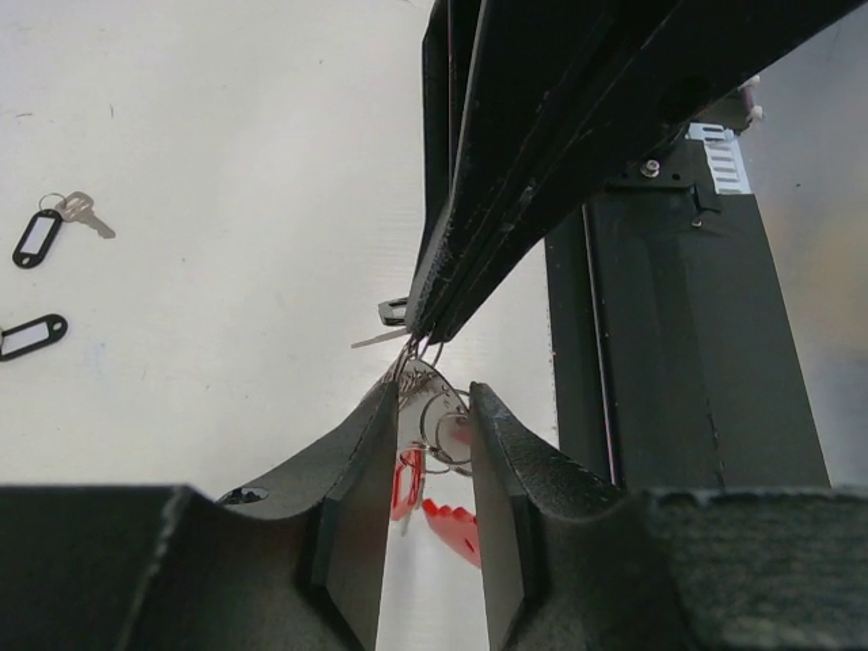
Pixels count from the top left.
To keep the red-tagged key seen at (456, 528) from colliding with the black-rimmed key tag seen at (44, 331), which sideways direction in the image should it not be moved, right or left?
left
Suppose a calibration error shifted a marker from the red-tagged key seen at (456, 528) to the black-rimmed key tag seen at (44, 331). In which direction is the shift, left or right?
left
